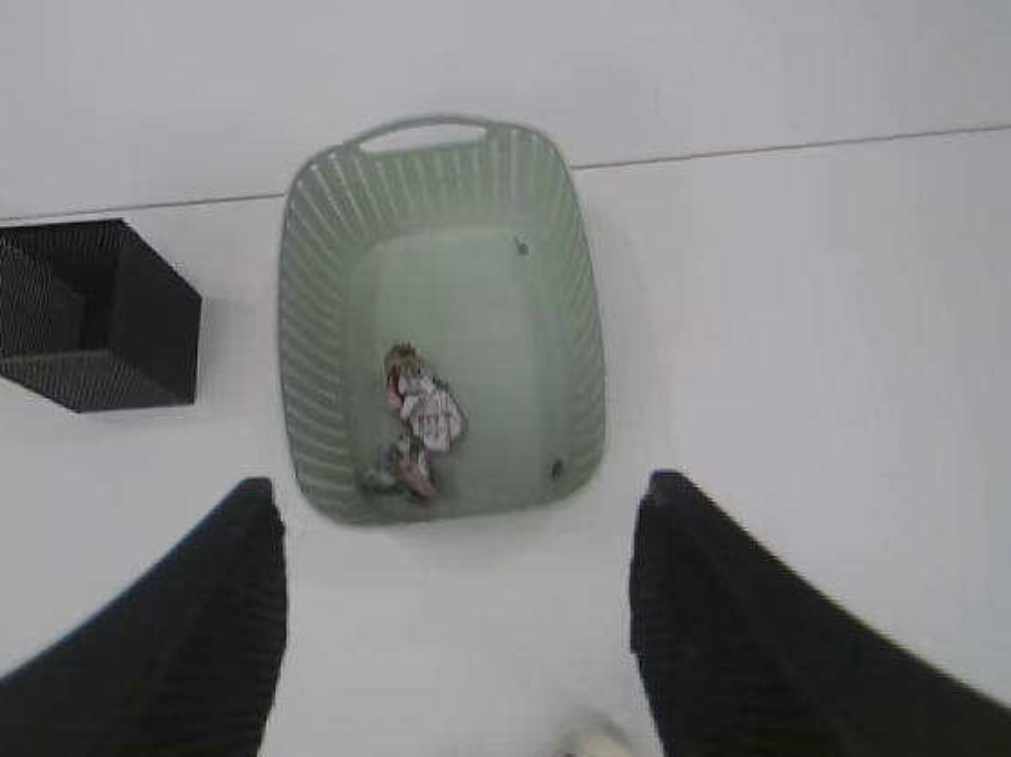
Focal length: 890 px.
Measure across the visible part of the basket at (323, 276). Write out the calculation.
Actual size ≈ 24.9 cm
Edges: (416, 120), (458, 516)
Apparent size = √((458 − 416)² + (516 − 120)²) = 398 px
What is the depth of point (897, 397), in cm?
48.3
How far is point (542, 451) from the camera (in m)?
0.493
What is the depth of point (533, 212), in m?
0.518
